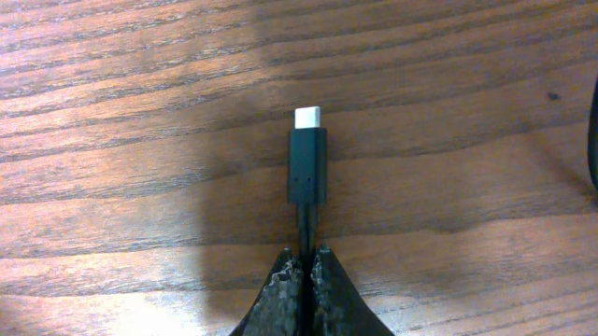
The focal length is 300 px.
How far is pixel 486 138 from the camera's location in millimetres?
97

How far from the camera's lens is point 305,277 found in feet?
0.29

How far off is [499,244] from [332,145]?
0.210 ft

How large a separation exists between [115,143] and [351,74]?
80mm

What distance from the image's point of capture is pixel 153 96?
98 millimetres

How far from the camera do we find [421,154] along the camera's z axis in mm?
98

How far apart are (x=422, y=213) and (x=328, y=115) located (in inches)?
1.74

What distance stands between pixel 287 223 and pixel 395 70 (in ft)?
0.20

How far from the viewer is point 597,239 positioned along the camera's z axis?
0.324 feet

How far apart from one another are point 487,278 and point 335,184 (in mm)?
59

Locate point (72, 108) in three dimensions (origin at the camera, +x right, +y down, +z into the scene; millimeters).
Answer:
(-73, -19, 98)

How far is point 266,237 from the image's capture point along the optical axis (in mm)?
99

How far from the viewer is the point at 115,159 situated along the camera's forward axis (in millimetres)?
98

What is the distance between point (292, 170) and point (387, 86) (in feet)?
0.14

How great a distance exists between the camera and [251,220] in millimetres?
99

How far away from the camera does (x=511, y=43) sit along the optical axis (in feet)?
0.32

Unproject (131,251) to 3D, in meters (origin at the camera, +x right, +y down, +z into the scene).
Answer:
(-0.054, 0.028, 0.099)

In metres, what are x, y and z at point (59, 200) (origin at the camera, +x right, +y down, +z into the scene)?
(-0.078, 0.011, 0.099)
